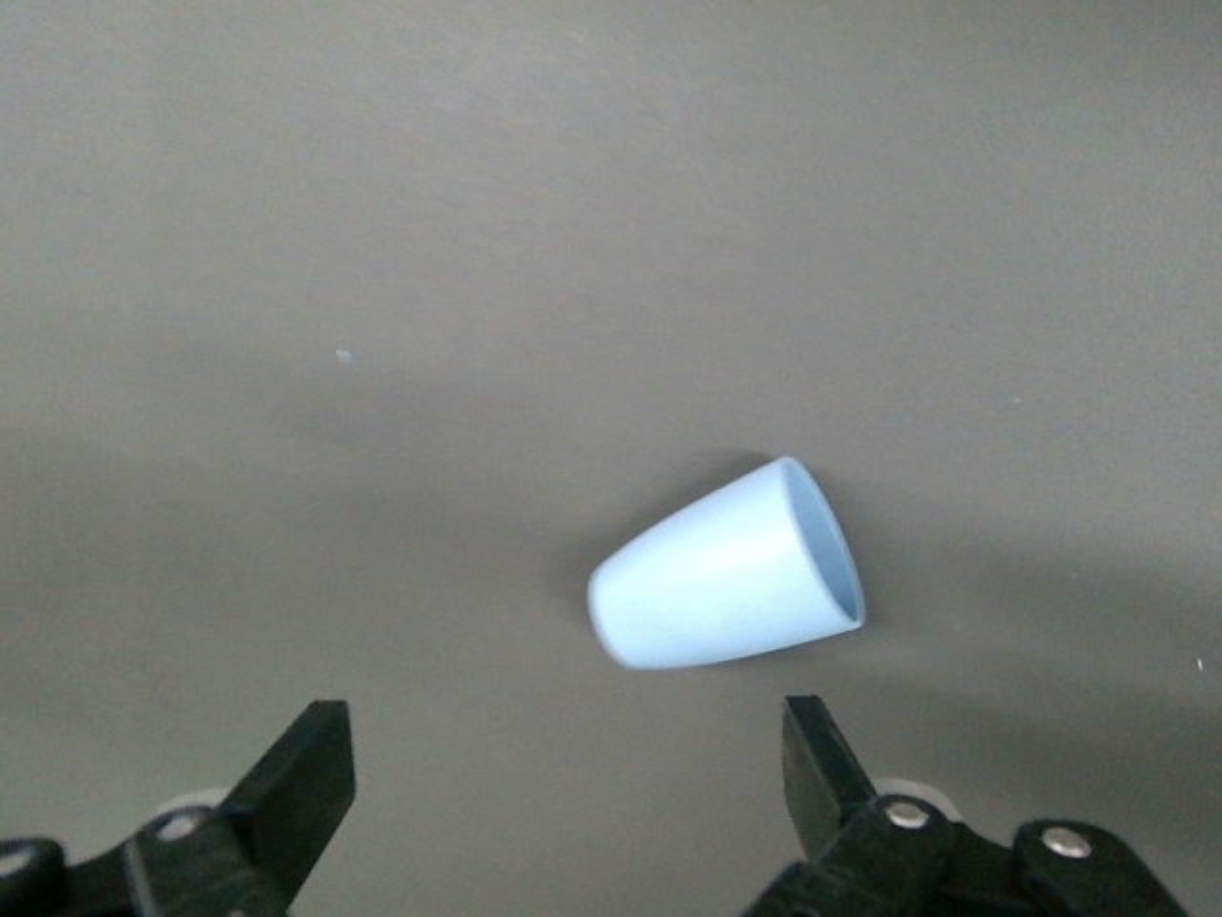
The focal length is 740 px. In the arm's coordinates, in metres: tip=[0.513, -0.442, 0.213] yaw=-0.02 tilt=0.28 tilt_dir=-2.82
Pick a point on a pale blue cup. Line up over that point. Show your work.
Pale blue cup: at (745, 574)
Spot straight below the gripper: (688, 549)
Offset right in the image: about 0.025 m
Offset up in the image: about -0.005 m
Image right, in the arm's axes = (cos(yaw), sin(yaw)) = (cos(-0.02), sin(-0.02)) = (1.000, -0.020)
Image up, in the arm's axes = (-sin(yaw), cos(yaw)) = (0.020, 1.000)
Move = offset right * image right + offset up * image up = 0.025 * (1.000, -0.020) + (-0.005) * (0.020, 1.000) = (0.025, -0.005) m
New position = tip + move = (0.513, -0.442) + (0.025, -0.005) = (0.538, -0.447) m
Length of the move = sqrt(0.025^2 + (-0.005)^2) = 0.025 m
Already lined up (within 0.02 m)? 0.025 >= 0.02, so no
